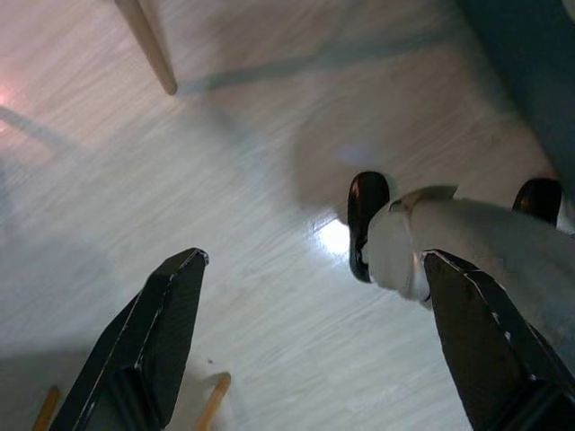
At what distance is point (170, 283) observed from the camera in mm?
84

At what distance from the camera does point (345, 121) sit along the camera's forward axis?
0.62 m

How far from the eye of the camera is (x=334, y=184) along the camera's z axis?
2.097 ft

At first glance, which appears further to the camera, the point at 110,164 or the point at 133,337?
the point at 110,164

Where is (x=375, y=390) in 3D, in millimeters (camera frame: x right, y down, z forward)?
(158, 329, 683)

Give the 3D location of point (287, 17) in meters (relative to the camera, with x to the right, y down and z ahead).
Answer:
(-0.005, -0.329, 0.607)

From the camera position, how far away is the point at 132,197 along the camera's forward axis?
652 millimetres

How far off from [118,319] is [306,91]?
0.59 metres

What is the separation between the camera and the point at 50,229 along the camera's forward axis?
670 millimetres

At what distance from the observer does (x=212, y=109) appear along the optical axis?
62.1cm

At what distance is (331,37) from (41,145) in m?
0.54

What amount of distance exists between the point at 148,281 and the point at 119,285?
0.67 meters

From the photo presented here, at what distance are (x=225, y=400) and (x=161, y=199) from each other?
0.40 metres

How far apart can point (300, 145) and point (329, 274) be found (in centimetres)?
23.2

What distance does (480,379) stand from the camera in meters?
0.08

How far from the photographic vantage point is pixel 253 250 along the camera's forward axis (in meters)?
0.66

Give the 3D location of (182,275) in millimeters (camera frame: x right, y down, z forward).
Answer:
(-27, 15, 91)

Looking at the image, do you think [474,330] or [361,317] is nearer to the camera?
[474,330]

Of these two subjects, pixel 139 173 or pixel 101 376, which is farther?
pixel 139 173

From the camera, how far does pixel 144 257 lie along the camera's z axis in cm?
66.9

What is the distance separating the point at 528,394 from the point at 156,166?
64.9 cm
